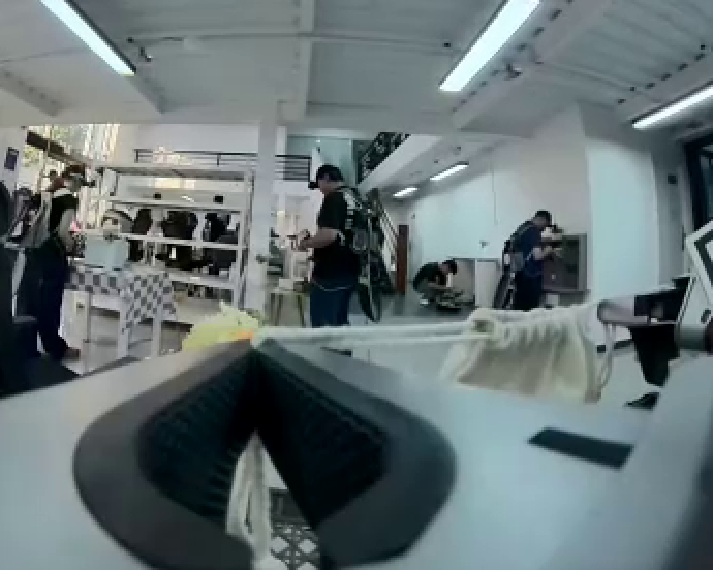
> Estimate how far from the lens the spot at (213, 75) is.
About 252.2 cm.
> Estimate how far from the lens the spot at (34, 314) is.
About 142.2 cm.
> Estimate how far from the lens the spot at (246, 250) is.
About 345.2 cm.
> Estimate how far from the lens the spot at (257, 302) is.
About 350.3 cm.
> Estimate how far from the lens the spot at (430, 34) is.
About 217.8 cm.
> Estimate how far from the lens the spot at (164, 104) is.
About 295.2 cm.
